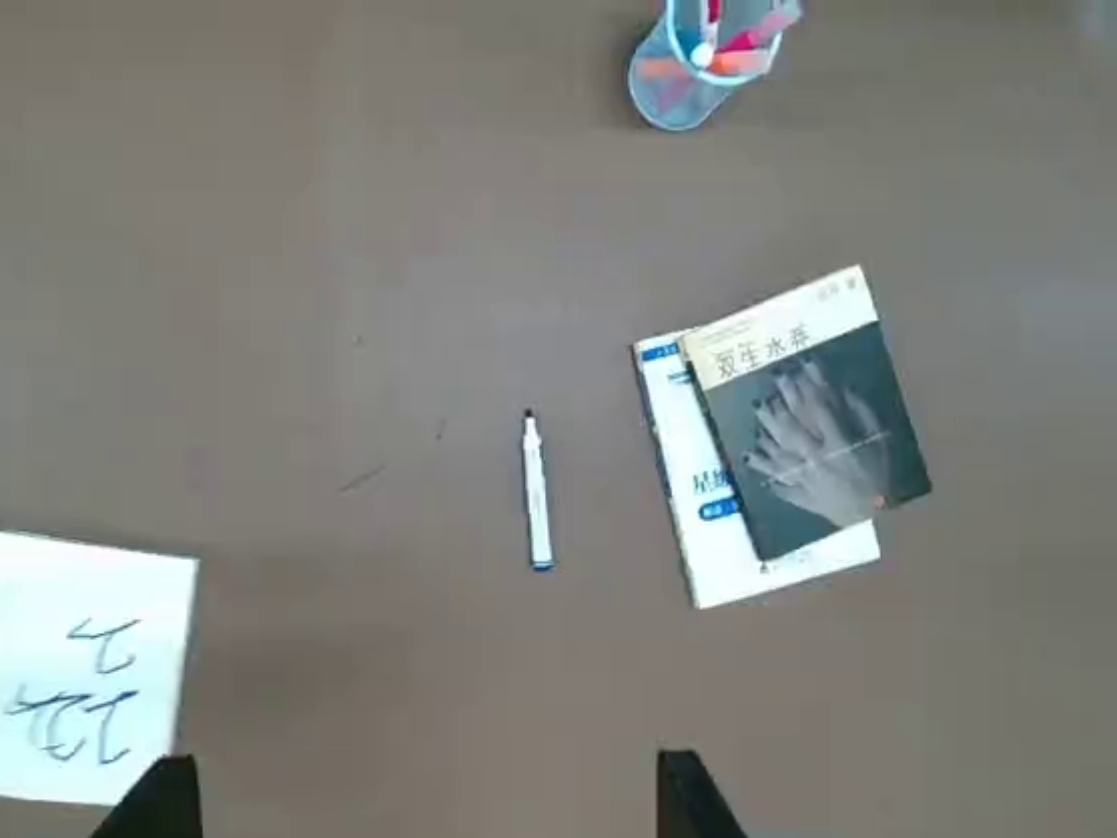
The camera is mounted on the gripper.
Query: If you cut the photo vertically between the marker at (536, 476) and the dark-covered book at (811, 426), would the dark-covered book at (811, 426) be on the right-hand piece?
[A] yes [B] no
Result: [A]
Query: Suppose an object were set at the exact midpoint of the marker at (536, 476) and the dark-covered book at (811, 426). Would it show up right of the marker at (536, 476) in the image?
[A] no [B] yes
Result: [B]
